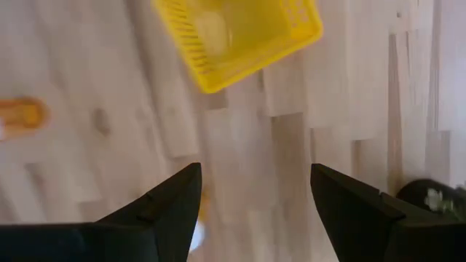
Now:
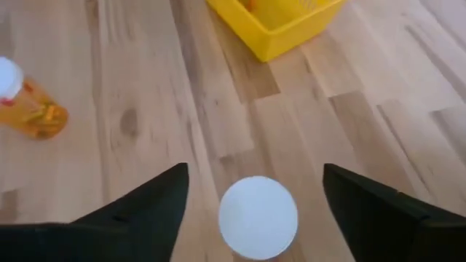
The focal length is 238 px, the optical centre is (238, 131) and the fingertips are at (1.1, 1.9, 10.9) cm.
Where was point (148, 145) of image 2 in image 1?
[118, 141]
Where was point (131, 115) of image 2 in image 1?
[99, 114]
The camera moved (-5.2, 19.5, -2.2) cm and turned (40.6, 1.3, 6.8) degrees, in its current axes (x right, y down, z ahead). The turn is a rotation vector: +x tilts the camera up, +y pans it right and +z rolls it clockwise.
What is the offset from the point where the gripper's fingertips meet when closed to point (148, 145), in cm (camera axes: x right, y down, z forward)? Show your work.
Match in image 1: (118, 141)
Lens distortion: small
Corrected for the turn = (118, 141) rotated by (-40.6, -1.3, -6.8) degrees = (76, 380)
Shift in y = 380 - 145 = 235 px
Pixels from centre = 380 - 131 = 249 px
Depth = (focal length · move down - pixels from centre · move ahead) / shift = (238 · 19.5 - 249 · (-2.2)) / 235 = (4641 - (-547.8)) / 235 = 5188.8 / 235 = 22.1 cm
Right of the camera = (x - centre x) · depth / focal length = (148 - 238) · 22.1 / 238 = -8.4 cm
Down from the camera = (y - centre y) · depth / focal length = (145 - 131) · 22.1 / 238 = 1.3 cm
From the fingertips = (right, down, depth) - fingertips = (-8.4, 1.3, 22.1) - (1.1, 1.9, 10.9) = (-9.5, -0.6, 11.2) cm
Between the fingers? no
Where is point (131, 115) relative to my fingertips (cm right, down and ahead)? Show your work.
Match in image 1: (99, 114)
Lens distortion: small
Corrected for the turn = (99, 114) rotated by (-40.6, -1.3, -6.8) degrees = (62, 334)
Shift in y = 334 - 115 = 219 px
Pixels from centre = 334 - 131 = 203 px
Depth = (focal length · move down - pixels from centre · move ahead) / shift = (238 · 19.5 - 203 · (-2.2)) / 219 = (4641 - (-446.6)) / 219 = 5087.6 / 219 = 23.2 cm
Right of the camera = (x - centre x) · depth / focal length = (131 - 238) · 23.2 / 238 = -10.4 cm
Down from the camera = (y - centre y) · depth / focal length = (115 - 131) · 23.2 / 238 = -1.6 cm
From the fingertips = (right, down, depth) - fingertips = (-10.4, -1.6, 23.2) - (1.1, 1.9, 10.9) = (-11.5, -3.5, 12.3) cm
Between the fingers? no
